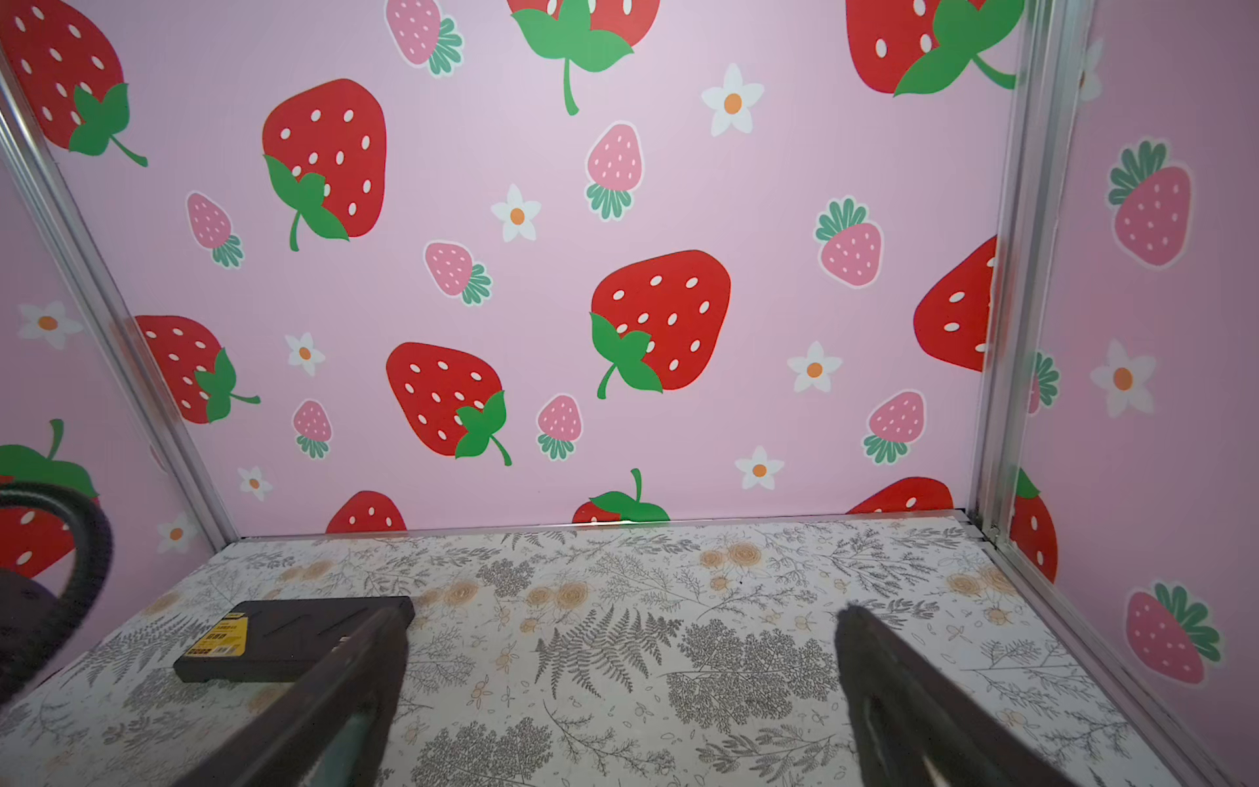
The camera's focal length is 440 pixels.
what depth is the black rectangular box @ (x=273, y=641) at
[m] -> Depth: 0.502 metres.
